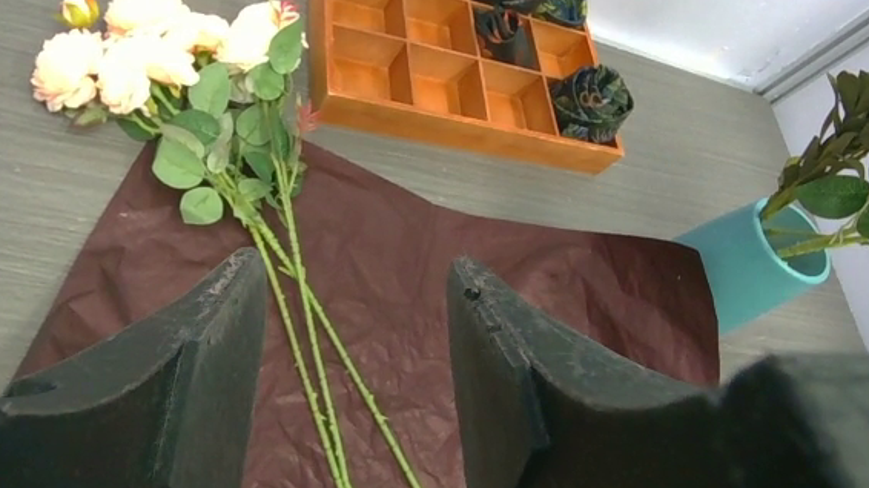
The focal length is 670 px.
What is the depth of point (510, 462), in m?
0.084
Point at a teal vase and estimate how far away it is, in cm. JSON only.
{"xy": [759, 281], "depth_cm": 48.0}
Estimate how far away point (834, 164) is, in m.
0.388
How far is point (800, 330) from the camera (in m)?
0.772
